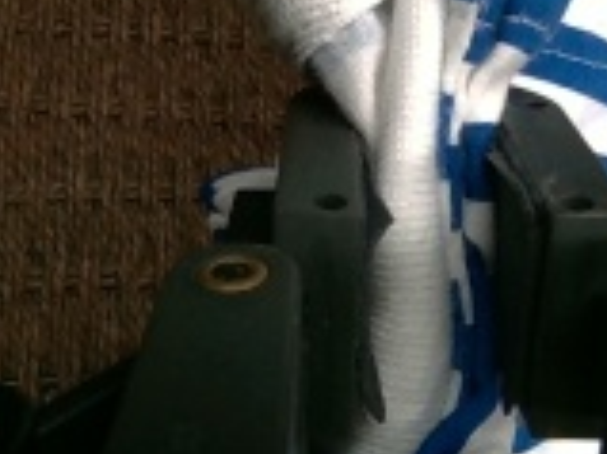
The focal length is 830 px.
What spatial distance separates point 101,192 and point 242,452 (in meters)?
0.200

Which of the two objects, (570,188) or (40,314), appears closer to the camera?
(570,188)

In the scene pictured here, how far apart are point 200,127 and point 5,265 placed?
0.070 m

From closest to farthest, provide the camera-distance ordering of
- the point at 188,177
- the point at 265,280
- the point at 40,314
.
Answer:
1. the point at 265,280
2. the point at 40,314
3. the point at 188,177

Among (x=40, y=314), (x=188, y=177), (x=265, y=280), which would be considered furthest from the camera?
(x=188, y=177)

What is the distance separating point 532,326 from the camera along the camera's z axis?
0.278 feet

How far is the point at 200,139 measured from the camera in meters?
0.261

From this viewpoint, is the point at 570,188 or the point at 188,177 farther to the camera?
the point at 188,177

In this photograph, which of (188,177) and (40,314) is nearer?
(40,314)

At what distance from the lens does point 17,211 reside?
0.785ft

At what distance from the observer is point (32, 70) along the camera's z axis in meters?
0.247

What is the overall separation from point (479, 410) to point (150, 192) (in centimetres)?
17.3

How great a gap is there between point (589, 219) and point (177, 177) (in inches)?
7.45

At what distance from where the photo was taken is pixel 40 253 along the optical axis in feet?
0.784

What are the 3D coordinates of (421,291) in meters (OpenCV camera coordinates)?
(0.014, 0.007, 0.095)

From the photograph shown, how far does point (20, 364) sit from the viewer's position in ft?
0.764

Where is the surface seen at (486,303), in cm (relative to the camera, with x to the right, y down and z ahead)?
(2.2, 0.9, 9.7)

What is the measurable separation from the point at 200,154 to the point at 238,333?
196mm

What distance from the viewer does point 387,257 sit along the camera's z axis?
0.312 feet

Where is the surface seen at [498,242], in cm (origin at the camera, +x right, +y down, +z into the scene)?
(2.3, 0.2, 9.6)

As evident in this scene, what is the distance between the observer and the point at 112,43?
0.256 meters

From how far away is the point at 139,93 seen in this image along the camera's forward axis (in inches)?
10.09

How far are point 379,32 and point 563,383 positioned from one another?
0.045 metres
